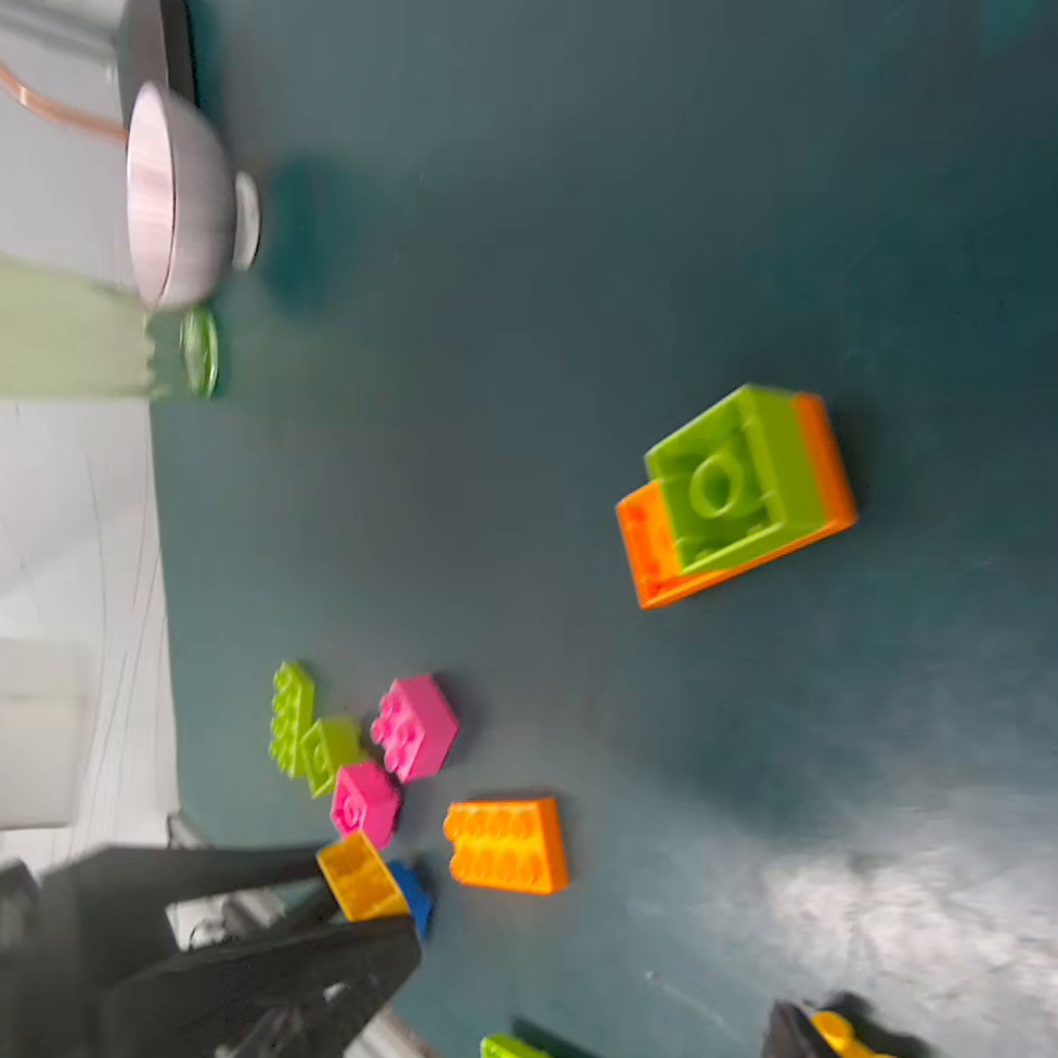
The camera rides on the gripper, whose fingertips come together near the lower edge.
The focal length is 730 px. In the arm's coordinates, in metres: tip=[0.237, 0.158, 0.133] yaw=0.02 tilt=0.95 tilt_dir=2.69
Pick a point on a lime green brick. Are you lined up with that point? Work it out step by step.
Lime green brick: pixel (291, 684)
Spot straight below the gripper: (936, 839)
Gap right in the image ≈ -0.377 m
Gap up in the image ≈ -0.010 m, after correcting for the viewing angle (in raw pixels, the point is above the landing spot)
Image right, in the arm's axes = (cos(yaw), sin(yaw)) = (cos(0.02), sin(0.02)) = (1.000, 0.020)
Image up, in the arm's axes = (-sin(yaw), cos(yaw)) = (-0.020, 1.000)
Move = gap right * image right + gap up * image up = -0.377 * (1.000, 0.020) + (-0.010) * (-0.020, 1.000) = (-0.377, -0.018) m
New position = tip + move = (0.237, 0.158) + (-0.377, -0.018) = (-0.140, 0.140) m
Distance to move = sqrt((-0.377)^2 + (-0.018)^2) = 0.377 m
Lined up (within 0.02 m)? 0.377 >= 0.02, so no
